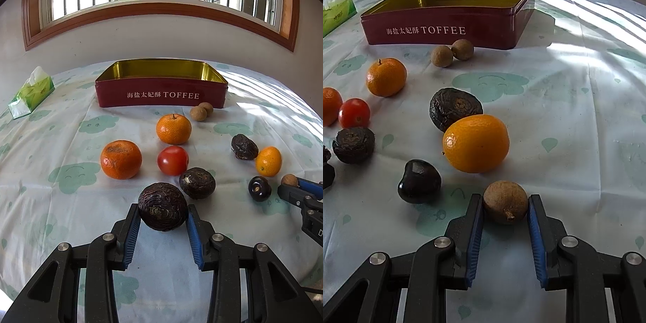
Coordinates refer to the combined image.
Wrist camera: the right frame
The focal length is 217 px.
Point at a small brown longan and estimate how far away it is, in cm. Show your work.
Position in the image: (505, 202)
Edges: (483, 202), (528, 202)
Size in the image = 528 - 483 = 45 px
Actual size ≈ 2.4 cm
Distance = focal length · actual size / size in the image = 217 · 2.4 / 45 = 11.6 cm
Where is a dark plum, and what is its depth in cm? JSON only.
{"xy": [418, 180], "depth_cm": 11.8}
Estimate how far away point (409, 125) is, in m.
0.165
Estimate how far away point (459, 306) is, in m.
0.093
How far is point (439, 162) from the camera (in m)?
0.146
